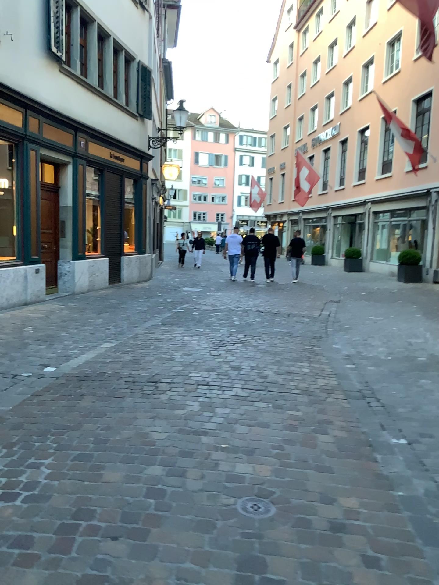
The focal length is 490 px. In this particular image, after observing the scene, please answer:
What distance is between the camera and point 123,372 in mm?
4461

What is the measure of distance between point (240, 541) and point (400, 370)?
134 inches

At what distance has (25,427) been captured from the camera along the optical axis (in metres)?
3.19

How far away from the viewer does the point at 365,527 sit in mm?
2215

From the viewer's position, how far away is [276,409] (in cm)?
365

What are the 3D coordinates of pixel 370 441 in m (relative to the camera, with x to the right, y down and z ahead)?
(0.99, 1.01, 3.18)

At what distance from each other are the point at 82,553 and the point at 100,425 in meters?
1.34

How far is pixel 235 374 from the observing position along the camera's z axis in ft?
14.8

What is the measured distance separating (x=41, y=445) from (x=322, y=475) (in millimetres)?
1653

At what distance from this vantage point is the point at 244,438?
3076mm

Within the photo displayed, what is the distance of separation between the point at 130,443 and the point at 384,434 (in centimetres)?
170

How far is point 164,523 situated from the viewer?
213cm

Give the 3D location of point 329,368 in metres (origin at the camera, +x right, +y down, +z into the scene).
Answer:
(1.11, 0.82, 4.89)

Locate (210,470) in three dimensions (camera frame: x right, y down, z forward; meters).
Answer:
(-0.04, 1.00, 2.64)

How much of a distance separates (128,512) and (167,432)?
929mm

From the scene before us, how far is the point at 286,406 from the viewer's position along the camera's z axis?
3.71 m

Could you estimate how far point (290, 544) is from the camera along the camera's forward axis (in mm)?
2039
